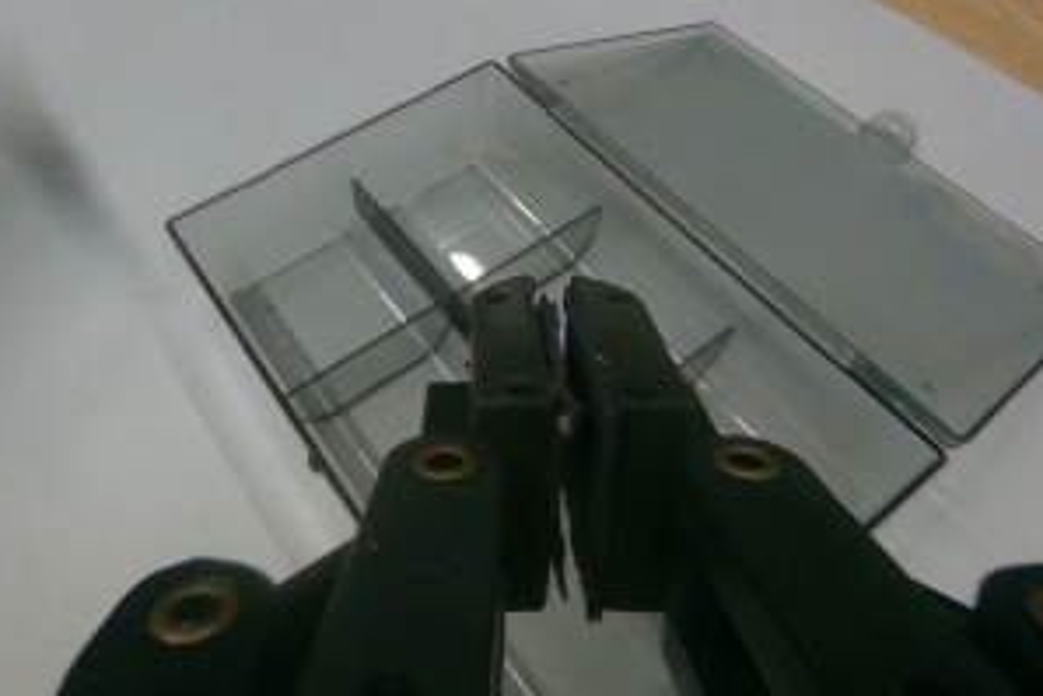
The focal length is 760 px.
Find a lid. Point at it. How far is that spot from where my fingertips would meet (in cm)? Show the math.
Where the fingertips would meet: at (534, 348), depth: about 11.2 cm
Lid: at (904, 278), depth: about 26.4 cm
Ahead = object depth - fingertip depth = 26.4 - 11.2 = 15.2 cm
Right of the fingertips: about 14.1 cm
Down from the fingertips: about -1.5 cm
Straight-line distance = sqrt(ahead^2 + right^2 + down^2) = sqrt(15.2^2 + 14.1^2 + (-1.5)^2) = 20.8 cm
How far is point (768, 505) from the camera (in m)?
0.065
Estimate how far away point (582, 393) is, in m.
0.086
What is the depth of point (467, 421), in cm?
8.4
